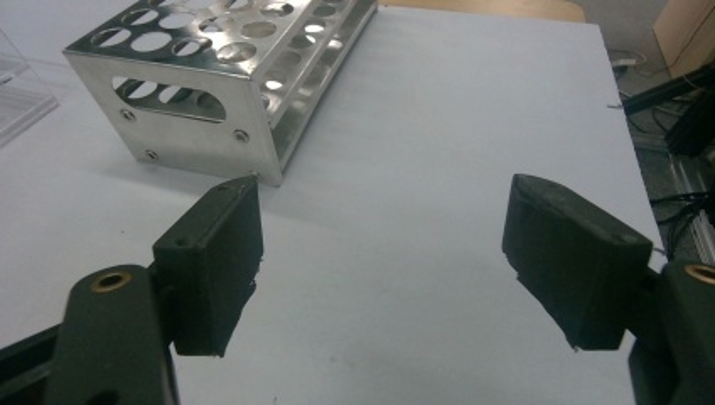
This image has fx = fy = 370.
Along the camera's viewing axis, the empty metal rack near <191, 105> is 0.185 metres out.
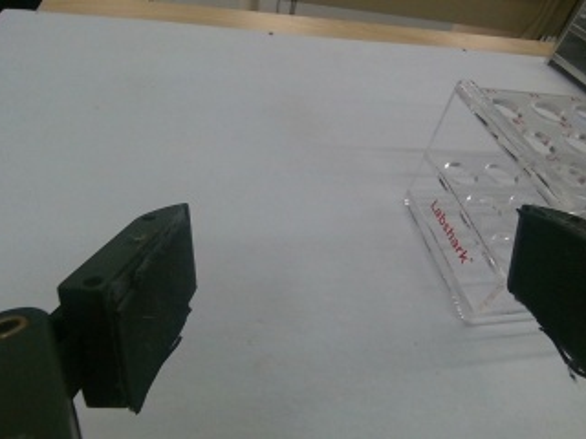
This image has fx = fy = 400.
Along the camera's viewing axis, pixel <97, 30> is 0.306 metres out.
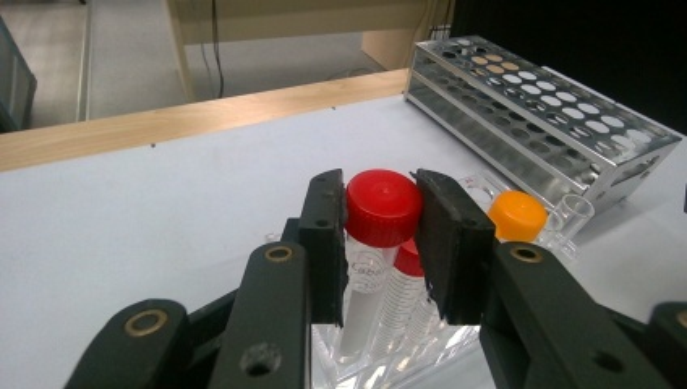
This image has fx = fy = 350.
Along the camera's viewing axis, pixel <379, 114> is 0.422 metres out.
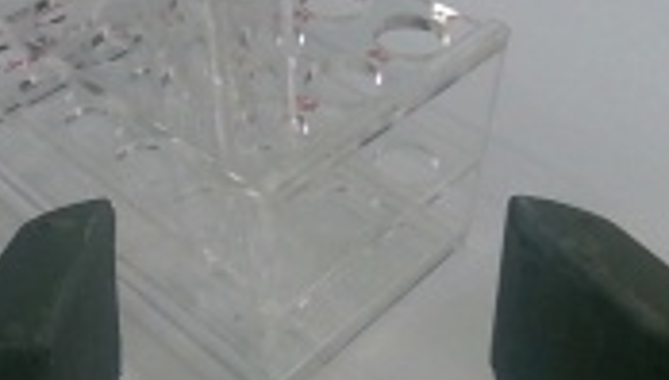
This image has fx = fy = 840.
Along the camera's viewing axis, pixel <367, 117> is 0.180 metres out.
